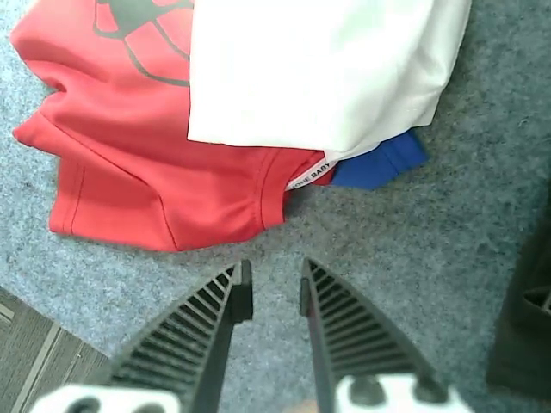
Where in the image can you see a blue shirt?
(379,163)

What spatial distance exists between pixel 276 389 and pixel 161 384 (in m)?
0.191

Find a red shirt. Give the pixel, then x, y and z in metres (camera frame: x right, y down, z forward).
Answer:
[130,128], at (-0.075, -0.041, 0.205)

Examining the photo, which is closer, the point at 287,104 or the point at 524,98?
the point at 287,104

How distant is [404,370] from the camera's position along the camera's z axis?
0.271 ft

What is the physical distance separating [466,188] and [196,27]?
17.1 centimetres

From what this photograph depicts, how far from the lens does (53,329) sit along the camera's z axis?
3.506 feet

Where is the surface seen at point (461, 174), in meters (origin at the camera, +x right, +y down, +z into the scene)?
(0.109, -0.019, 0.227)

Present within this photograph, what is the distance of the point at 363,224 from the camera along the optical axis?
0.238m

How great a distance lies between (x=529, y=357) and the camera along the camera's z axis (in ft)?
0.734

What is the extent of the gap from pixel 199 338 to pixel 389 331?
0.152ft

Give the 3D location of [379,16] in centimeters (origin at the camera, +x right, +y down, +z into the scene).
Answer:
(4.3, -7.8, 16.1)

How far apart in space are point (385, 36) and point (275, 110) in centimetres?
5.4

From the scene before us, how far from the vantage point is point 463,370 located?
231 millimetres

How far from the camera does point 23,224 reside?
10.96 inches

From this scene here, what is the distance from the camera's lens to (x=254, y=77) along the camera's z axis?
17.1 centimetres

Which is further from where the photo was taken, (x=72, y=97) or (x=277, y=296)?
(x=277, y=296)

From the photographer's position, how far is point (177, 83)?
189mm

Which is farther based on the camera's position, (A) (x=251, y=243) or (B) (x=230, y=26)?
(A) (x=251, y=243)
